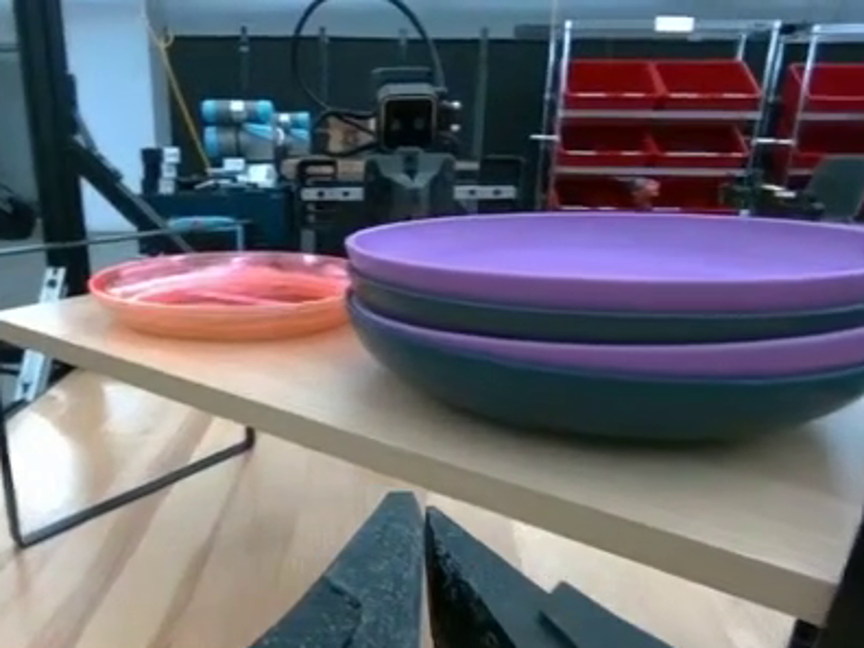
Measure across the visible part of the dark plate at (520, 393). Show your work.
Real size ≈ 13.6 cm
Opposite edges: (385, 366), (850, 403)
Apparent size = √((850 − 385)² + (403 − 366)²) = 466 px
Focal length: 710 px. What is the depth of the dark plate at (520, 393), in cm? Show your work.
Depth = focal length × real size ÷ apparent size = 710 × 13.6 ÷ 466 = 20.7 cm
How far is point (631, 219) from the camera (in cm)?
33.3
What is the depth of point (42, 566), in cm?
38.7
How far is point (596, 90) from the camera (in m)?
3.325
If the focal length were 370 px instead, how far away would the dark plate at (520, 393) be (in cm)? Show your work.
Depth = focal length × real size ÷ apparent size = 370 × 13.6 ÷ 466 = 10.8 cm
